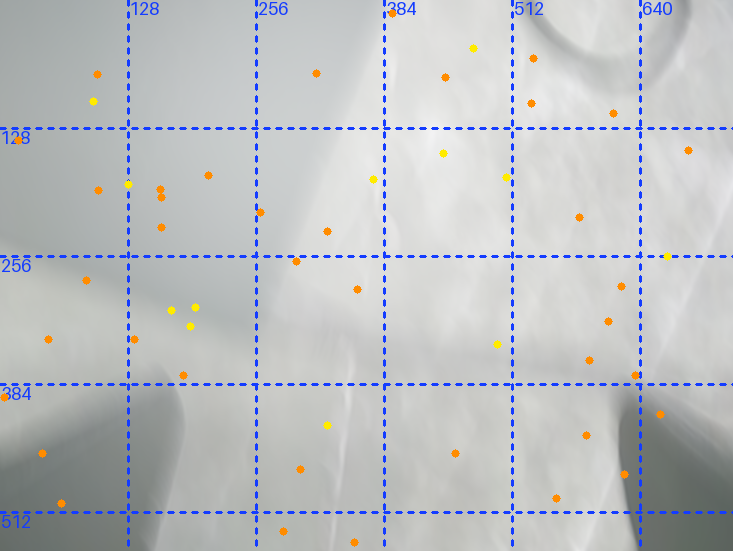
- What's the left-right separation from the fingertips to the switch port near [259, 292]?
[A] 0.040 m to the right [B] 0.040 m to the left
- [B]
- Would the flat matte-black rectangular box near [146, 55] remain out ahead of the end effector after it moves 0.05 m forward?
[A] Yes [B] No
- [A]
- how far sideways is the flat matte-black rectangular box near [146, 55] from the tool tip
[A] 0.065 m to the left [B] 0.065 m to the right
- [A]
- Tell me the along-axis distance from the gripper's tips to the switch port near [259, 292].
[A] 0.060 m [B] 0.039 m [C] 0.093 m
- [A]
